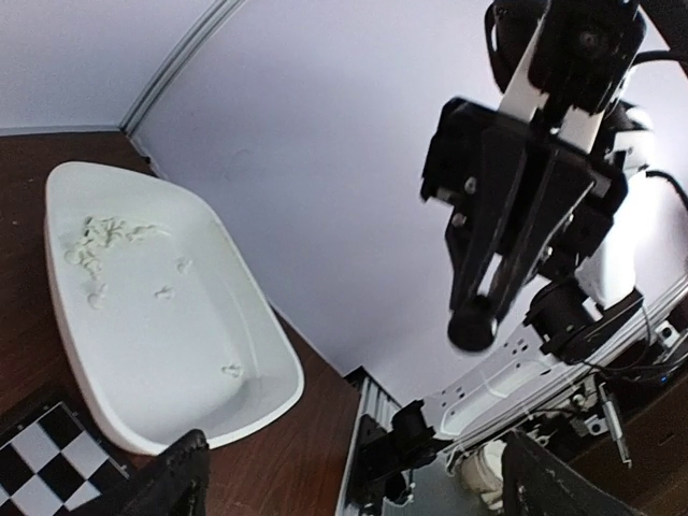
For this image, determine the depth of the tub at (269, 404). [inches] Use a full sentence.
Looking through the camera, the tub at (269, 404) is about 15.5 in away.
Relative to the camera, is the spot at pixel (48, 185) nearer than the spot at pixel (275, 139)?
Yep
What's the distance from my viewpoint to the spot at pixel (656, 269)? [inches] Use a full sentence.
From the look of it, the spot at pixel (656, 269) is 22.2 in from the camera.
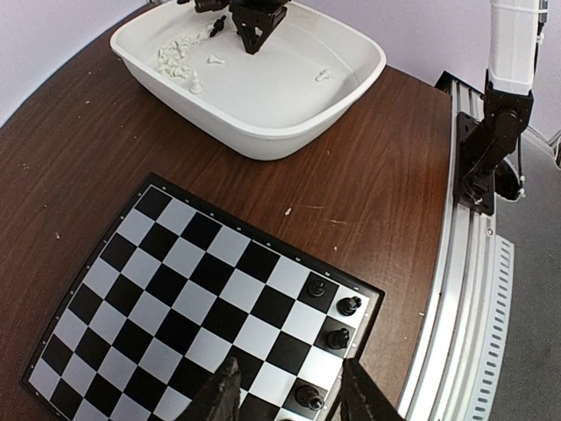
For this image, determine the depth of the metal rail at (456, 288). [inches] Use a full sentence.
Looking through the camera, the metal rail at (456, 288) is about 11.8 in away.
Relative to the camera, is the spot at pixel (296, 112) nearer than the spot at pixel (440, 61)?
Yep
What's the distance from my viewpoint to the spot at pixel (138, 101)? [inches] Use a full sentence.
From the look of it, the spot at pixel (138, 101) is 14.5 in from the camera.
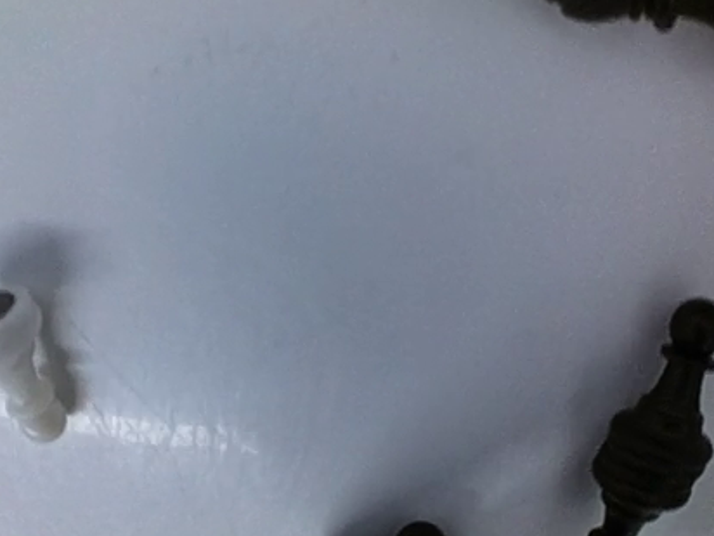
For this image, determine the depth of the black bishop at (650, 451). [inches] Use a full sentence.
Looking through the camera, the black bishop at (650, 451) is about 2.7 in away.
What's the distance from my viewpoint to the spot at pixel (565, 484)? [inches] Use a full sentence.
From the look of it, the spot at pixel (565, 484) is 3.3 in from the camera.
